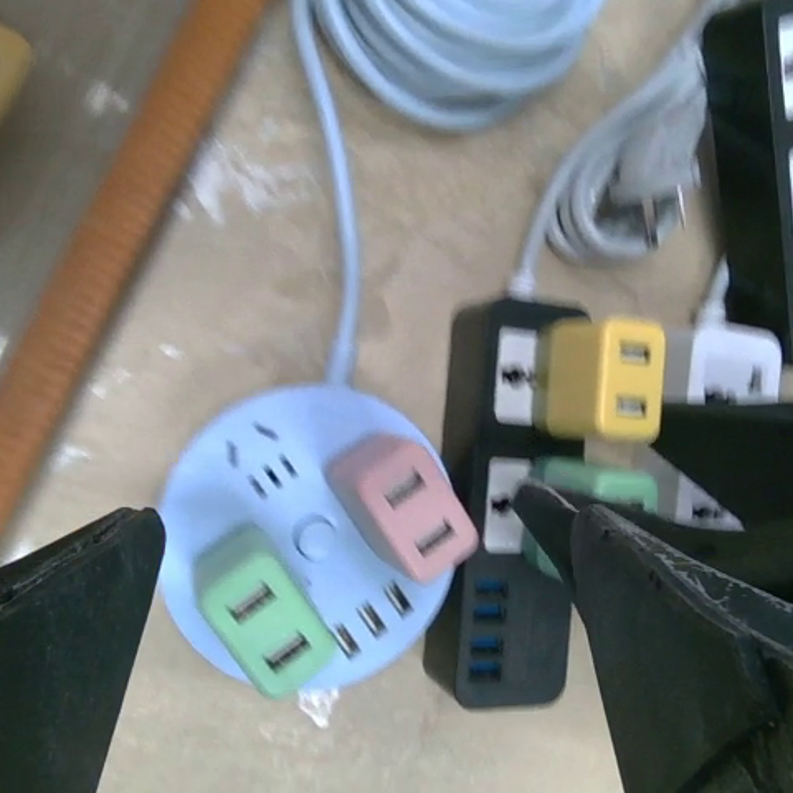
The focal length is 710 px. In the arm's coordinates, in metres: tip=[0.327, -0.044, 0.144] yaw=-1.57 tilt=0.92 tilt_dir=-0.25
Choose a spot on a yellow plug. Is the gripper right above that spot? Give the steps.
Yellow plug: at (602, 362)
Where the gripper would land: (282, 488)
Offset right in the picture ≈ 0.095 m
Offset up in the picture ≈ 0.043 m
Picture right, in the arm's axes = (cos(yaw), sin(yaw)) = (cos(-1.57), sin(-1.57)) = (0.001, -1.000)
Picture up, in the arm's axes = (-sin(yaw), cos(yaw)) = (1.000, 0.001)
Move = offset right × picture right + offset up × picture up = 0.095 × (0.001, -1.000) + 0.043 × (1.000, 0.001) = (0.043, -0.095) m
Target = tip + move = (0.327, -0.044) + (0.043, -0.095) = (0.370, -0.139) m
Length of the move = √(0.043² + (-0.095)²) = 0.104 m
Lined up (within 0.02 m)? 0.104 ≥ 0.02, so no
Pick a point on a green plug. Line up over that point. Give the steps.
Green plug: at (256, 607)
Where the gripper would land: (282, 488)
Offset right in the picture ≈ -0.014 m
Offset up in the picture ≈ -0.030 m
Picture right, in the arm's axes = (cos(yaw), sin(yaw)) = (cos(-1.57), sin(-1.57)) = (0.001, -1.000)
Picture up, in the arm's axes = (-sin(yaw), cos(yaw)) = (1.000, 0.001)
Move = offset right × picture right + offset up × picture up = -0.014 × (0.001, -1.000) + (-0.030) × (1.000, 0.001) = (-0.030, 0.014) m
Target = tip + move = (0.327, -0.044) + (-0.030, 0.014) = (0.297, -0.030) m
Length of the move = √((-0.030)² + 0.014²) = 0.033 m
Already lined up (within 0.02 m)? 0.033 ≥ 0.02, so no
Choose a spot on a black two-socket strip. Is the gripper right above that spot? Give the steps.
Black two-socket strip: at (499, 631)
Where the gripper would land: (282, 488)
Offset right in the picture ≈ 0.083 m
Offset up in the picture ≈ -0.055 m
Picture right, in the arm's axes = (cos(yaw), sin(yaw)) = (cos(-1.57), sin(-1.57)) = (0.001, -1.000)
Picture up, in the arm's axes = (-sin(yaw), cos(yaw)) = (1.000, 0.001)
Move = offset right × picture right + offset up × picture up = 0.083 × (0.001, -1.000) + (-0.055) × (1.000, 0.001) = (-0.055, -0.083) m
Target = tip + move = (0.327, -0.044) + (-0.055, -0.083) = (0.272, -0.127) m
Length of the move = √((-0.055)² + (-0.083)²) = 0.100 m
Lined up (within 0.02 m)? 0.100 ≥ 0.02, so no
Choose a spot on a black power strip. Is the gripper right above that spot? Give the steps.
Black power strip: at (777, 42)
Where the gripper would land: (282, 488)
Offset right in the picture ≈ 0.182 m
Offset up in the picture ≈ 0.173 m
Picture right, in the arm's axes = (cos(yaw), sin(yaw)) = (cos(-1.57), sin(-1.57)) = (0.001, -1.000)
Picture up, in the arm's axes = (-sin(yaw), cos(yaw)) = (1.000, 0.001)
Move = offset right × picture right + offset up × picture up = 0.182 × (0.001, -1.000) + 0.173 × (1.000, 0.001) = (0.173, -0.182) m
Target = tip + move = (0.327, -0.044) + (0.173, -0.182) = (0.500, -0.226) m
Length of the move = √(0.173² + (-0.182)²) = 0.251 m
Lined up (within 0.02 m)? 0.251 ≥ 0.02, so no
